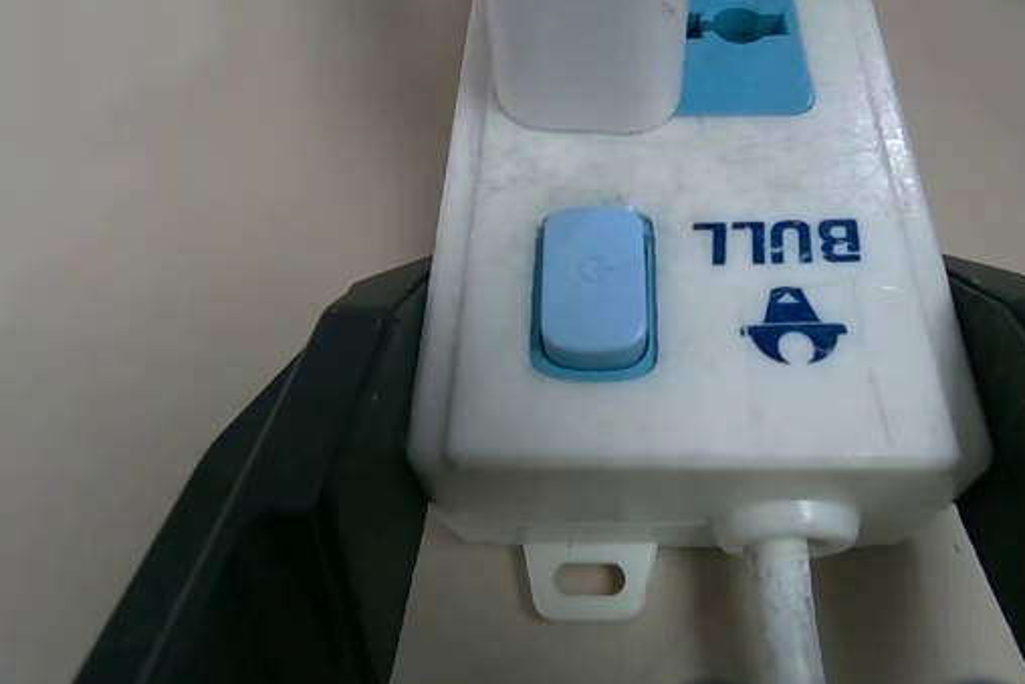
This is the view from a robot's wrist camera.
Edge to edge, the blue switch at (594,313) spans 1.1 cm.
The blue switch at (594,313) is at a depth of 8.2 cm.
